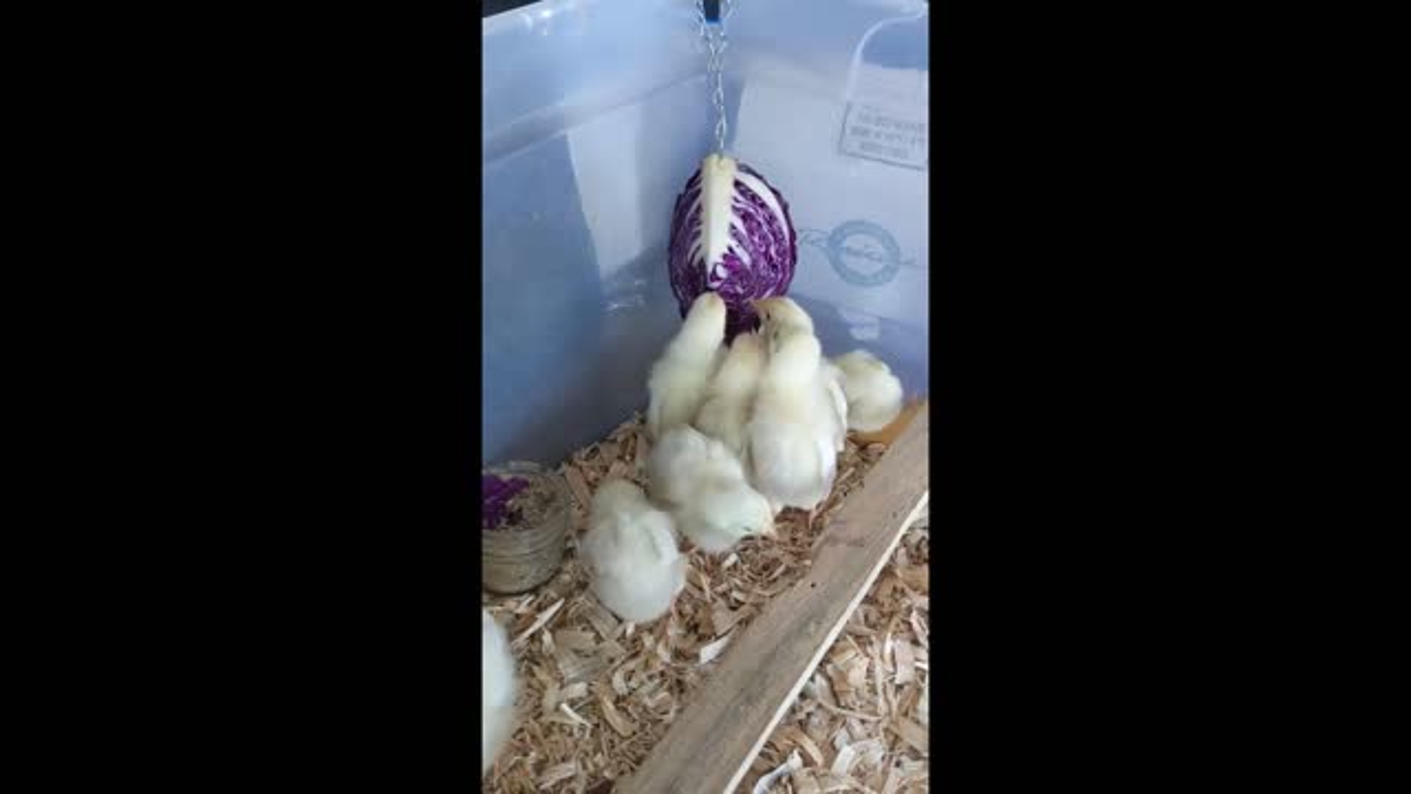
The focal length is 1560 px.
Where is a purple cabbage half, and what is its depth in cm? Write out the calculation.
Location: (730, 241)
Endpoints: (722, 155), (739, 331)
Span in pixels = √((739 - 722)² + (331 - 155)²) = 177 px
Real span ≈ 14.1 cm
Depth = focal length · real span / span in pixels = 1560 · 14.1 / 177 = 124.3 cm
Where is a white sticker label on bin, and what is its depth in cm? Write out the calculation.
Location: (887, 115)
Endpoints: (882, 67), (894, 164)
Span in pixels = √((894 - 882)² + (164 - 67)²) = 98 px
Real span ≈ 8.0 cm
Depth = focal length · real span / span in pixels = 1560 · 8.0 / 98 = 127.3 cm
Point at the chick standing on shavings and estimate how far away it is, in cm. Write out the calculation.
Location: (794, 413)
Endpoints: (788, 298), (799, 508)
Span in pixels = √((799 - 788)² + (508 - 298)²) = 210 px
Real span ≈ 15.2 cm
Depth = focal length · real span / span in pixels = 1560 · 15.2 / 210 = 112.9 cm
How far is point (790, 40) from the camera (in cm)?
130.1
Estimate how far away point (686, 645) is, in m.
1.11
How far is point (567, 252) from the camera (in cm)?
124.7
